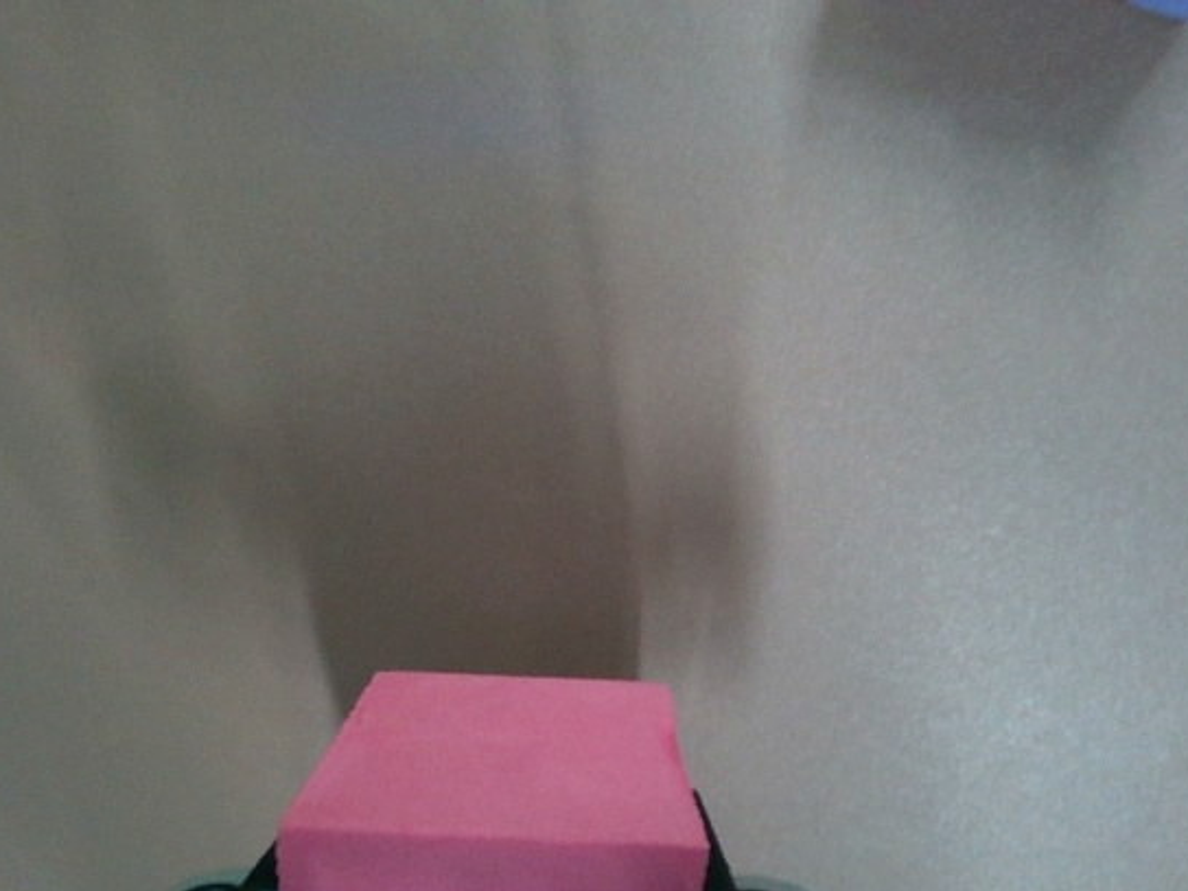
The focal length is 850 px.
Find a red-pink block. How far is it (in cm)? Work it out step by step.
Position in the image: (493, 852)
Edges: (278, 861), (705, 861)
Span in pixels = 705 - 278 = 427 px
True span ≈ 5.8 cm
Distance = focal length · true span / span in pixels = 850 · 5.8 / 427 = 11.5 cm
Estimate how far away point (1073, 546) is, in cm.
16.7
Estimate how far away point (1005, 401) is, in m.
0.164
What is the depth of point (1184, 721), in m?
0.169
